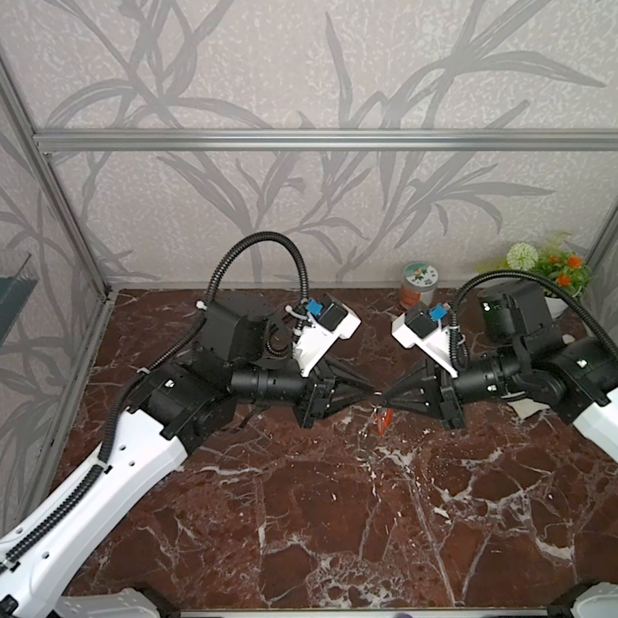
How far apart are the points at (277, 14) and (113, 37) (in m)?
0.281
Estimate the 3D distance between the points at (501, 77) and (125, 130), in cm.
71.1
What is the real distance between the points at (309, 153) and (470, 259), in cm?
48.6
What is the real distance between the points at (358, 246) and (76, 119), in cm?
64.1
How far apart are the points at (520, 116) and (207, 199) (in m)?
0.657
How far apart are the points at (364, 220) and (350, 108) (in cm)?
26.4
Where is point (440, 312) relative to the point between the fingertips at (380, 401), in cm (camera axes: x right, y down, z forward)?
5.9, -11.2, -7.6
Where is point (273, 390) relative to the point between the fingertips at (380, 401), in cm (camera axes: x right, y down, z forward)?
-13.1, -2.3, -8.3
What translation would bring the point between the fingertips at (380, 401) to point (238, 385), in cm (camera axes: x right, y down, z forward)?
-16.8, -3.1, -9.7
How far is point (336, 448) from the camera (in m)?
0.965
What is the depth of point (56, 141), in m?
0.959
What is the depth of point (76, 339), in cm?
117.5
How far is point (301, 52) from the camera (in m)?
0.872
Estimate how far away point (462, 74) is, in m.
0.905
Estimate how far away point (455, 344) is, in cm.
57.6
